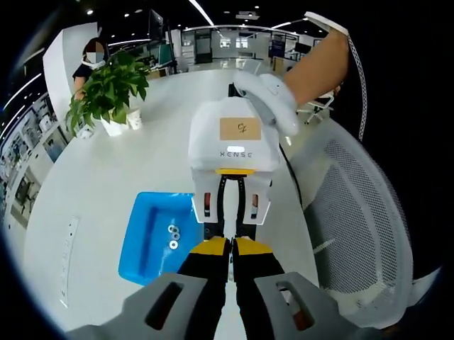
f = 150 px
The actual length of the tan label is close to 0.026 meters.
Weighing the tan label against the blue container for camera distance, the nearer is the tan label.
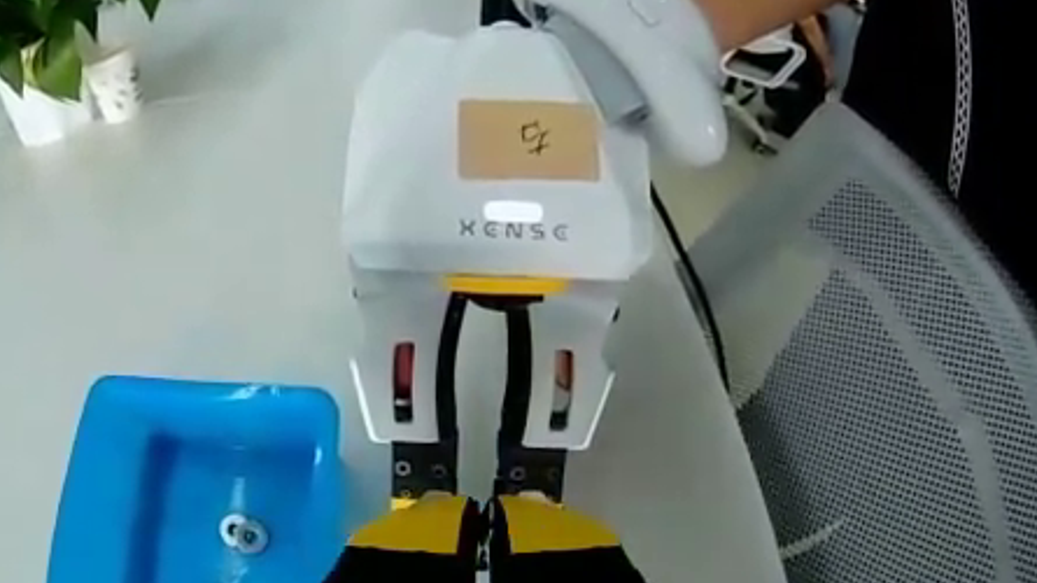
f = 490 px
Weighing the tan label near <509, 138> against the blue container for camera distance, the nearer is the tan label.
